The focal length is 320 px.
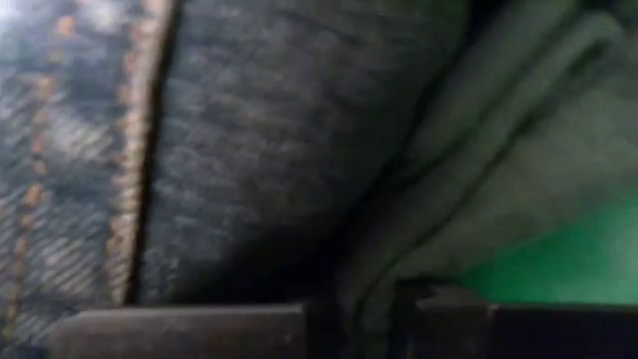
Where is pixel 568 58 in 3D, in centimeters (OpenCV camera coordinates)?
(6.0, -2.9, 7.7)

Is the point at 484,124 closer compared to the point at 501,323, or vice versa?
the point at 501,323

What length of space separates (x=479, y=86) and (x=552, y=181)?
0.03 metres

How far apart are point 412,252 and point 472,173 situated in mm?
24

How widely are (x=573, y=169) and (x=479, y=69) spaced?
3.4cm

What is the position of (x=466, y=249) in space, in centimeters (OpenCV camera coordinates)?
(3.6, 1.7, 7.8)

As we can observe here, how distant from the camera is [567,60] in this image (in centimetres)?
7.7

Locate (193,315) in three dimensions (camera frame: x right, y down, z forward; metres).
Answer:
(-0.013, 0.014, 0.035)

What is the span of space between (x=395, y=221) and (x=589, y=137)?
0.05 meters

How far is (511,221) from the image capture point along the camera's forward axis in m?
0.08

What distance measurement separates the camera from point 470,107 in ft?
0.25

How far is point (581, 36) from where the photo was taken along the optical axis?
0.07 metres

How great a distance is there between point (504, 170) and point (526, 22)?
0.03 meters

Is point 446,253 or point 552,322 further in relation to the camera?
point 446,253

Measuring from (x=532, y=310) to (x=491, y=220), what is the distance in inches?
1.84

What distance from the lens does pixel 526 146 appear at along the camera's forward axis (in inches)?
3.17

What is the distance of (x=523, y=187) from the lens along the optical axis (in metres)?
0.08

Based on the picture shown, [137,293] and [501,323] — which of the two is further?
[137,293]

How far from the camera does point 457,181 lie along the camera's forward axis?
0.08 m

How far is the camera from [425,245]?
0.08 m

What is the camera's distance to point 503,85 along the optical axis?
0.08 meters
